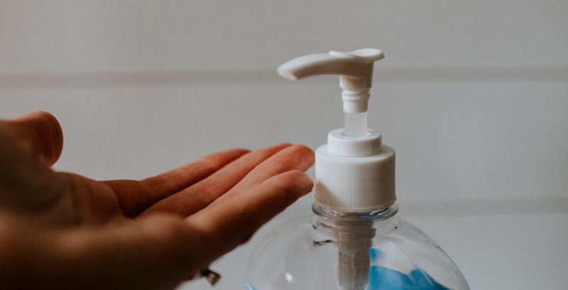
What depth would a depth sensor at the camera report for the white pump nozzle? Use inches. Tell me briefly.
About 12.5 in from the camera.

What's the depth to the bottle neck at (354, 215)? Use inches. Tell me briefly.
13.3 in, roughly.

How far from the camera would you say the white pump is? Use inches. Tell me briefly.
The white pump sits about 12.6 in away.

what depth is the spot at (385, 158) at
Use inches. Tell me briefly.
Roughly 12.6 in from the viewpoint.

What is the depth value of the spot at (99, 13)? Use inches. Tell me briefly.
The depth is 17.7 in.

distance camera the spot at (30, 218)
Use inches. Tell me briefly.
About 11.0 in from the camera.

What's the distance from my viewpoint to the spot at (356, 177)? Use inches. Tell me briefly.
About 12.6 in.

